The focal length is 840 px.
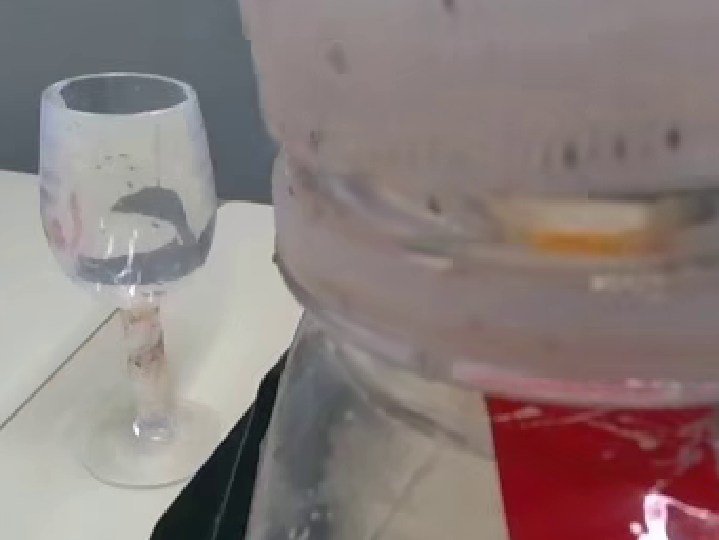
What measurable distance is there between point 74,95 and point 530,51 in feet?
0.987

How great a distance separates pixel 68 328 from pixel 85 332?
0.040 feet

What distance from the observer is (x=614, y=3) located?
0.204ft

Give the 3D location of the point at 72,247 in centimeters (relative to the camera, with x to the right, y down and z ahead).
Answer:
(-11.1, -0.9, 34.1)

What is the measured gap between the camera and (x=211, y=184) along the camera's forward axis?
0.365m

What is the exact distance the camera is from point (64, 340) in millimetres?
486

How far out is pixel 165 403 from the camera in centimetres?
41.3

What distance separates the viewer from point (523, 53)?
6.5 centimetres

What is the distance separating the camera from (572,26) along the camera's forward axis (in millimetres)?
63

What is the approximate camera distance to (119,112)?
0.344 metres

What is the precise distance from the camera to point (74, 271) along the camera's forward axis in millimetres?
350

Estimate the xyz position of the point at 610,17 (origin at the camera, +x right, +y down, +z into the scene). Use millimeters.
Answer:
(19, -19, 63)

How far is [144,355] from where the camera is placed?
389 millimetres

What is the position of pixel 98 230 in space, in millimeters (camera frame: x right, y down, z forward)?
(-101, -15, 337)
